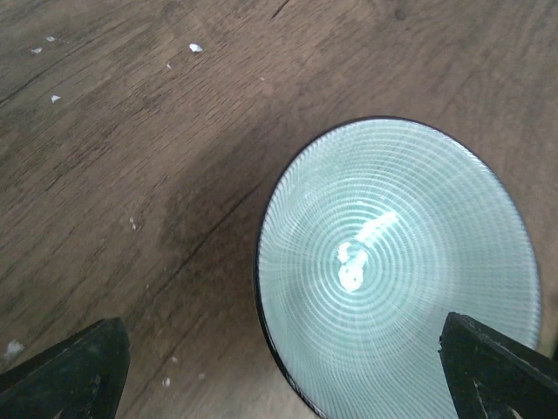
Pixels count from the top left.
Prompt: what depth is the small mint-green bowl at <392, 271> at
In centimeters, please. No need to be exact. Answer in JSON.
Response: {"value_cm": 16}

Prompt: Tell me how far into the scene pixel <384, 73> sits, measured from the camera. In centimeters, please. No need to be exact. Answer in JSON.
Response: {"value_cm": 21}

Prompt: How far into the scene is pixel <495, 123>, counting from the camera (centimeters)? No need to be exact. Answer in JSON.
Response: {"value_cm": 23}

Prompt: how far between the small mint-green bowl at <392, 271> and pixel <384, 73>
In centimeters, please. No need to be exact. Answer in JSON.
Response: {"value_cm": 12}

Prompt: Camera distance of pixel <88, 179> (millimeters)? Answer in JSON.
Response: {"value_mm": 148}

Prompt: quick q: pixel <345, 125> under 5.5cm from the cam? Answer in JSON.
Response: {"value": false}

